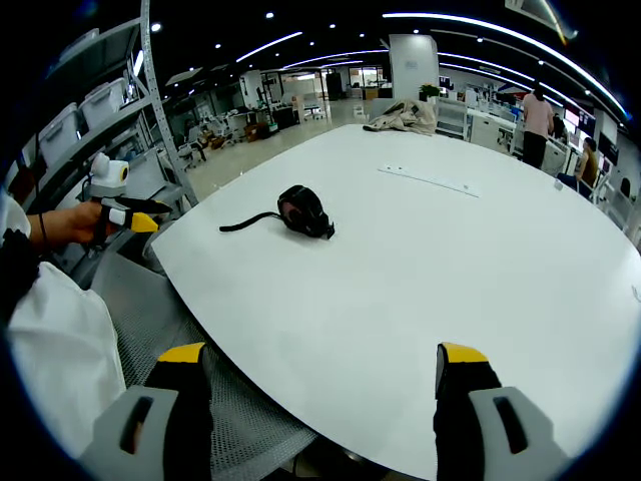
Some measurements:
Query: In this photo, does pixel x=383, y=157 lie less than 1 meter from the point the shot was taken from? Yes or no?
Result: yes
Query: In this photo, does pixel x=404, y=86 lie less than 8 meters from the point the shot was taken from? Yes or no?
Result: yes
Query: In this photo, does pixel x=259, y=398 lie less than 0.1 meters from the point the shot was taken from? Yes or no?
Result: no
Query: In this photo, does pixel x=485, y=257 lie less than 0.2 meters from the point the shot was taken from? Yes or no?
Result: no
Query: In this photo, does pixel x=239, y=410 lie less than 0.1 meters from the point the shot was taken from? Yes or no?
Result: no
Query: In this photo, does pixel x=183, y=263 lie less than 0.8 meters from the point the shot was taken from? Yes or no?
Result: yes
